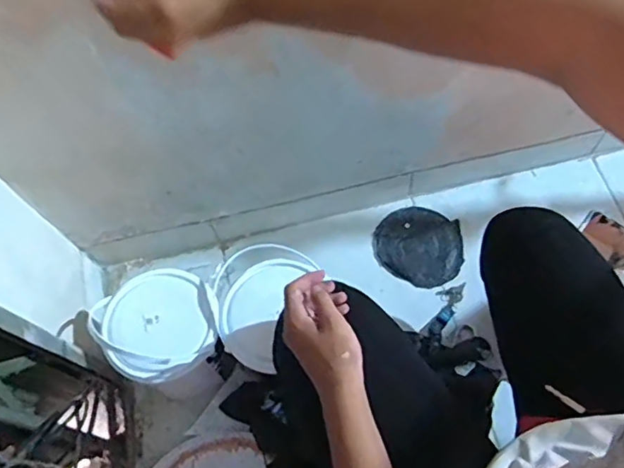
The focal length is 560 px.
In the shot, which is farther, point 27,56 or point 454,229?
point 454,229

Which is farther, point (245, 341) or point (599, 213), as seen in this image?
point (599, 213)

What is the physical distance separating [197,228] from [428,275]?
447 millimetres

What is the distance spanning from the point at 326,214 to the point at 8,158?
575 millimetres

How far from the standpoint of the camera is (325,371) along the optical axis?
59.6 centimetres

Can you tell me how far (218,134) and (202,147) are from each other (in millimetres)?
32

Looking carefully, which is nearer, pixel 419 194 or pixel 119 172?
pixel 119 172

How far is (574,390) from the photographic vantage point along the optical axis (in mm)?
695

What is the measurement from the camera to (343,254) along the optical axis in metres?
1.105

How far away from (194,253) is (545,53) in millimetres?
852

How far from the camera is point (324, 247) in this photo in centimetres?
112.4

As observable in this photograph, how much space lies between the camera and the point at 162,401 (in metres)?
0.991

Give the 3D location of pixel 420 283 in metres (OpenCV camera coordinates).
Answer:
(0.206, 0.095, 1.056)

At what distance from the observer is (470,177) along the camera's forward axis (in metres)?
1.079

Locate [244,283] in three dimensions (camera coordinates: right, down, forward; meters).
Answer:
(-0.108, 0.081, 0.911)

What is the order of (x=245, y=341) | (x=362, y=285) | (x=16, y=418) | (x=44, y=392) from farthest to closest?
(x=362, y=285) > (x=44, y=392) > (x=245, y=341) > (x=16, y=418)

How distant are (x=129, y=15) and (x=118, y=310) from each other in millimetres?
511

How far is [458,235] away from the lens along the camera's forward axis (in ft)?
3.583

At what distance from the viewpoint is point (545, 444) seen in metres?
0.573

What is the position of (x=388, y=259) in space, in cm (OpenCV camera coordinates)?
(14.8, 5.0, 107.6)

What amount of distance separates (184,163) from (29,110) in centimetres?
23.3

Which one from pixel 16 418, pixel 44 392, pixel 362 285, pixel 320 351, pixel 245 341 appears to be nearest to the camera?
pixel 320 351

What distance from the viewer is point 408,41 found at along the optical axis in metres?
0.416
